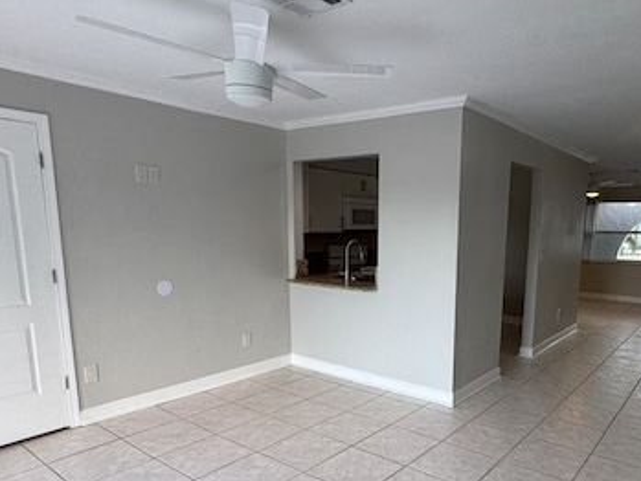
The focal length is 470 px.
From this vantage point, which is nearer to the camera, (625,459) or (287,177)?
(625,459)

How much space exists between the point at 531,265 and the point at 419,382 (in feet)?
6.54

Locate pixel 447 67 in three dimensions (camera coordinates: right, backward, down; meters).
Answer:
(0.75, -2.73, -0.96)

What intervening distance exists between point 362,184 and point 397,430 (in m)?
3.27

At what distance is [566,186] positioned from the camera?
5.03 metres

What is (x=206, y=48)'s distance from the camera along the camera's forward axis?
2770mm

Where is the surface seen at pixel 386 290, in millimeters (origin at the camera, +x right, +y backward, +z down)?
(582, -3839, 446)

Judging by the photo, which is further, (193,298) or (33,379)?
(193,298)

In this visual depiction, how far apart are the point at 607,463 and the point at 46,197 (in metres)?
3.81

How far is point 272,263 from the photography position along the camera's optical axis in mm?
4535

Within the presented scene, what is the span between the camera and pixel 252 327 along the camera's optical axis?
439 centimetres

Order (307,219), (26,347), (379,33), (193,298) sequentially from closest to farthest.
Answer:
1. (379,33)
2. (26,347)
3. (193,298)
4. (307,219)

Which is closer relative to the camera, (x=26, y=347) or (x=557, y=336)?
(x=26, y=347)

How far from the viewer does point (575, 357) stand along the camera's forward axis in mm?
4557

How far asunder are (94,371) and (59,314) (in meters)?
0.47

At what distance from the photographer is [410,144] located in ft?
11.9

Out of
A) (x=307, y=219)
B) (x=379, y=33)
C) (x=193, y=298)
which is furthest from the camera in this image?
(x=307, y=219)

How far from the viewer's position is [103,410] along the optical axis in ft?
11.5

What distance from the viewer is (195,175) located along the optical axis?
3.98m

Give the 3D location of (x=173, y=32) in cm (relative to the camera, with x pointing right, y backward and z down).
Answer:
(-66, -256, -96)

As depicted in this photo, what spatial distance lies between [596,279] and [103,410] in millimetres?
8403

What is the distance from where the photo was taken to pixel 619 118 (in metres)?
3.53

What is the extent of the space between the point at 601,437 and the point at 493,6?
8.67 ft
